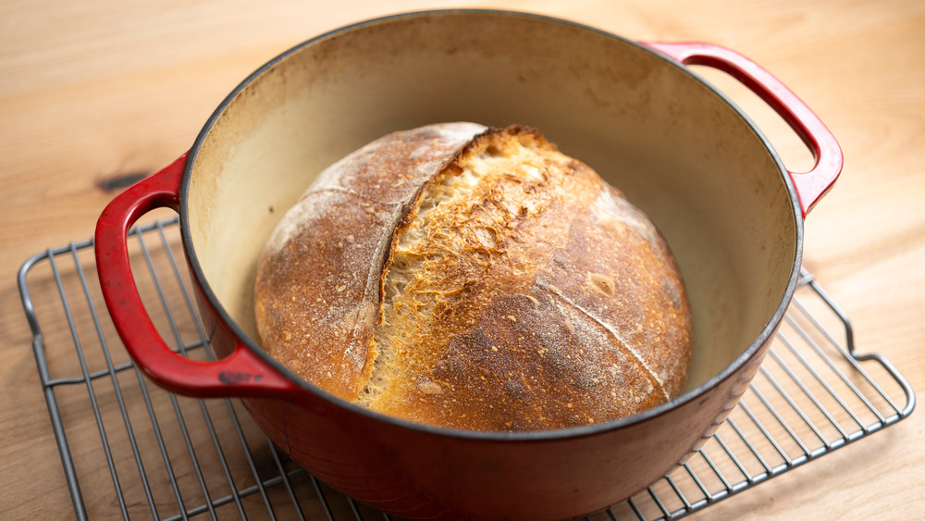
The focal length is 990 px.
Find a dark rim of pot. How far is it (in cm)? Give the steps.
Position in the image: (494, 435)
Endpoints: (184, 194), (785, 310)
Apparent span = sqrt((785 - 184)^2 + (310 - 194)^2) = 612 px
Real span ≈ 23.8 cm
Depth = focal length * real span / apparent span = 990 * 23.8 / 612 = 38.5 cm
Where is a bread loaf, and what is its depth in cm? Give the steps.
Position in the image: (473, 286)
Endpoints: (262, 253), (687, 319)
Apparent span = sqrt((687 - 262)^2 + (319 - 253)^2) = 430 px
Real span ≈ 20.5 cm
Depth = focal length * real span / apparent span = 990 * 20.5 / 430 = 47.2 cm
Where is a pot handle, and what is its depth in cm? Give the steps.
Position in the image: (141, 324)
Endpoints: (109, 204), (218, 396)
Apparent span = sqrt((218 - 109)^2 + (396 - 204)^2) = 221 px
Real span ≈ 8.8 cm
Depth = focal length * real span / apparent span = 990 * 8.8 / 221 = 39.4 cm
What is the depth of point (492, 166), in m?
0.513
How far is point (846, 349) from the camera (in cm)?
57.7
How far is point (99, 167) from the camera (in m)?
0.665
